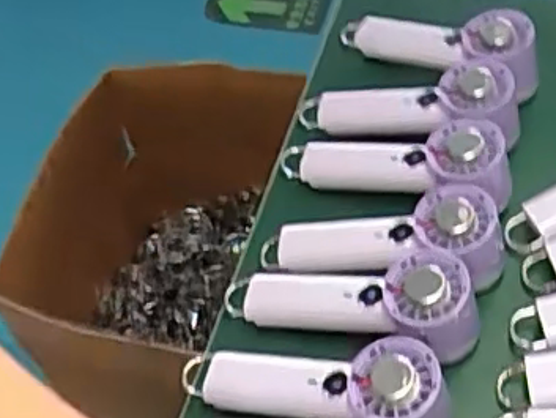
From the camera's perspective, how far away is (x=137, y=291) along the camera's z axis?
4.971 ft

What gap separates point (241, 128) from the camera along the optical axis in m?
1.426

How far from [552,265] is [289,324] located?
8.45 inches

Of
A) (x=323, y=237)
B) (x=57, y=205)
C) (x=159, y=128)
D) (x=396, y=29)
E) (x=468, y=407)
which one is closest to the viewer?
(x=468, y=407)

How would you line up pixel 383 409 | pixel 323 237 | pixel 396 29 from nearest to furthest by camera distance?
pixel 383 409, pixel 323 237, pixel 396 29

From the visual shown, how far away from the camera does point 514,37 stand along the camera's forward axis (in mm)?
779

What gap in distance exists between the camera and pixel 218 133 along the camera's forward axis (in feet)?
4.755

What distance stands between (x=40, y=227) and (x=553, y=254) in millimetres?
1198

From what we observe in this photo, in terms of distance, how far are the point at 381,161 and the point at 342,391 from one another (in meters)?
0.228

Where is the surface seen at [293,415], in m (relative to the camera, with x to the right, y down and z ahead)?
(0.012, 0.148, 0.633)

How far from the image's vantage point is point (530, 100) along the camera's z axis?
812mm

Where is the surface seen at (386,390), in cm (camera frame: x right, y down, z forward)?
(7.4, 12.3, 59.3)

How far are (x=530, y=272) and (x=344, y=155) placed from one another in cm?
19.7

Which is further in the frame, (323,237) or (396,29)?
(396,29)

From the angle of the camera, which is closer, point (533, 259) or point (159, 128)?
point (533, 259)

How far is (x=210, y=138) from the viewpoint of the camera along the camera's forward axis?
1.462 m

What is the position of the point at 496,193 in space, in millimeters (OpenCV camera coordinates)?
(183, -13, 719)

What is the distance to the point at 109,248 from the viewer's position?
5.581 feet

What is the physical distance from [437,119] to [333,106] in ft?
0.360

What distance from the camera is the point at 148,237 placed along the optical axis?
163.9cm

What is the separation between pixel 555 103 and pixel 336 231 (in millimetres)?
259

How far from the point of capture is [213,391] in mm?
669

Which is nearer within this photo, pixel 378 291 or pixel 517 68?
pixel 378 291
